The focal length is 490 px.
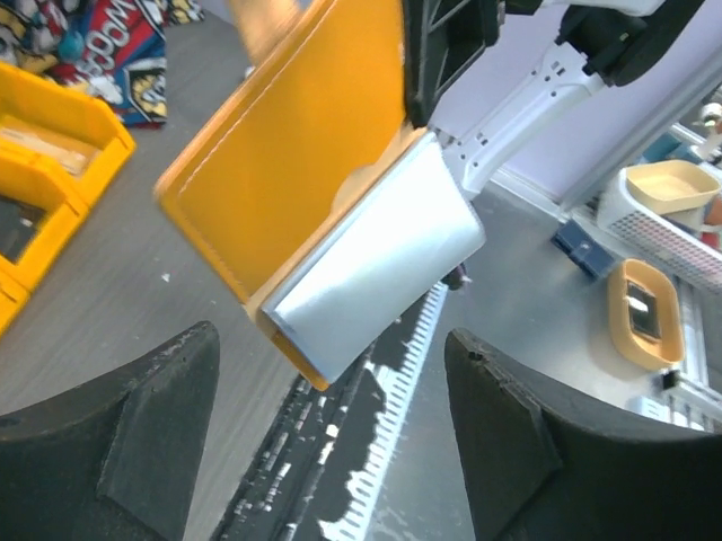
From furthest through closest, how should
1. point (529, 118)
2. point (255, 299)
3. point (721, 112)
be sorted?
point (721, 112), point (529, 118), point (255, 299)

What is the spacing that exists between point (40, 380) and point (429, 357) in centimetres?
44.4

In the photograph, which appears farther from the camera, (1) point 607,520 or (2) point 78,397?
(2) point 78,397

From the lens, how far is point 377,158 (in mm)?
171

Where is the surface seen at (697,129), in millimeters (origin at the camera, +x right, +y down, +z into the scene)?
(811, -341, 1208)

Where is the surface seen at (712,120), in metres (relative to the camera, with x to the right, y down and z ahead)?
(0.830, -0.356, 1.186)

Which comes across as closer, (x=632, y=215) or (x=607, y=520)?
(x=607, y=520)

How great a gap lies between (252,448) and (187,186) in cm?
45.1

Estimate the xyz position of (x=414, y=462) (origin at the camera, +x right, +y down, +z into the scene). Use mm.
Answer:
(61, 220, 559)

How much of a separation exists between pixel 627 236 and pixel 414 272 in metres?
0.87

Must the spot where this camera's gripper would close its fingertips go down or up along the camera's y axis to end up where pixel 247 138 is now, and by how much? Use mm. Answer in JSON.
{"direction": "up", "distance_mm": 50}

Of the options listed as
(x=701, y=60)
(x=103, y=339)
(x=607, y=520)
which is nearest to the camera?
(x=607, y=520)

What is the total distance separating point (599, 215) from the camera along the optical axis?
3.100 feet

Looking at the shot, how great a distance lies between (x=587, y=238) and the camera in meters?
0.88

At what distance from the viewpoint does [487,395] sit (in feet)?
0.34

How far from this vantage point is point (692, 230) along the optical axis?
3.030 ft

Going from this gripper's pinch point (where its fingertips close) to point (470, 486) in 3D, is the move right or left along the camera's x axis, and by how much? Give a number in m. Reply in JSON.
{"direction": "right", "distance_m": 0.036}

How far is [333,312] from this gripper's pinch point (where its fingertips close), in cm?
3.2

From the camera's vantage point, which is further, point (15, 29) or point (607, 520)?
point (15, 29)

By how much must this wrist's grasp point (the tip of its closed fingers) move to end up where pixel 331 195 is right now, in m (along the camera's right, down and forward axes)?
(0.000, -0.043, 0.006)

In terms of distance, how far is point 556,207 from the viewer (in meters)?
0.93

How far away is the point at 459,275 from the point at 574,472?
68.1cm

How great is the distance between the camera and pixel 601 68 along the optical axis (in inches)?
19.93

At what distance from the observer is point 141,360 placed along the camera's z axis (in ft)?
0.34

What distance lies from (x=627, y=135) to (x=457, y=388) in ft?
2.77

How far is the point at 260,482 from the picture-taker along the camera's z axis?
48.5cm

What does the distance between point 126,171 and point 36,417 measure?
629 millimetres
